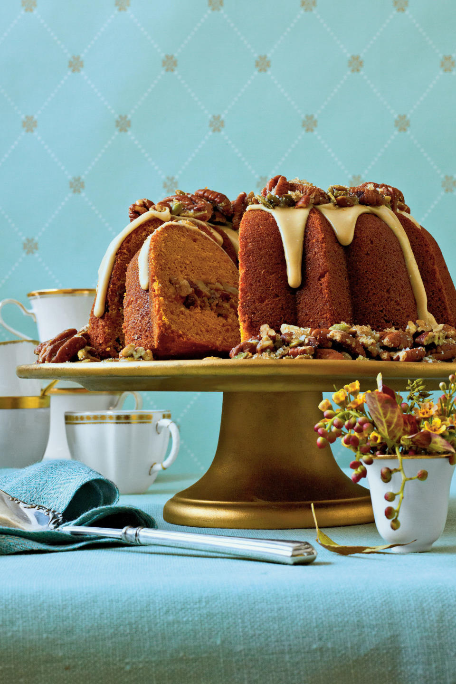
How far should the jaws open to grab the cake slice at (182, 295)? 2.8 inches
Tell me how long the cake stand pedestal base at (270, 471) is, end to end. 4.8 inches
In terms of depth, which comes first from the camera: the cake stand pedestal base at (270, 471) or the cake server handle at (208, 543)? the cake server handle
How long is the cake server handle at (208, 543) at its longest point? 5.1 inches
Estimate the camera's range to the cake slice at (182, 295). 26.6 inches
